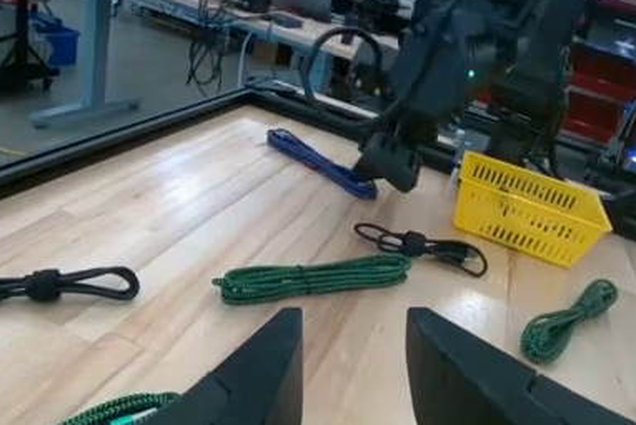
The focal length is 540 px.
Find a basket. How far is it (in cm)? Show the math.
Pixel: (528, 210)
Edge pixels: (459, 190), (600, 235)
Span in the image = sqrt((600 - 459)^2 + (235 - 190)^2) = 148 px
True span ≈ 14.0 cm
Depth = focal length * true span / span in the image = 540 * 14.0 / 148 = 51.1 cm
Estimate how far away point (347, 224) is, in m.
0.515
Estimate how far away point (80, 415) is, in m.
0.247
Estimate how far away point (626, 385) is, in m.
0.394
